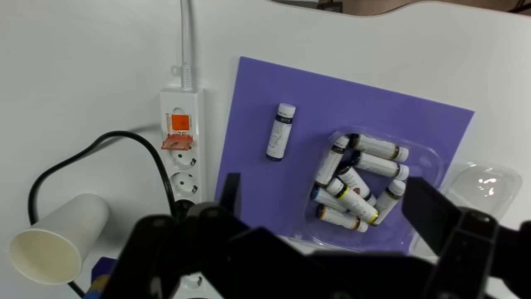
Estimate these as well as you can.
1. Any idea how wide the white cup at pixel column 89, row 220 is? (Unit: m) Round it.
~0.08 meters
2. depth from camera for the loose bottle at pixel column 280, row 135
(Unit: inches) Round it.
~16 inches
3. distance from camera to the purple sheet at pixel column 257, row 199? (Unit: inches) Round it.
~19 inches
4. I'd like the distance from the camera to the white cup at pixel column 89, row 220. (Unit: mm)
~428 millimeters
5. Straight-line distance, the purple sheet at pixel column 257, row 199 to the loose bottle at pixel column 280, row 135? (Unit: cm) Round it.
~12 centimeters
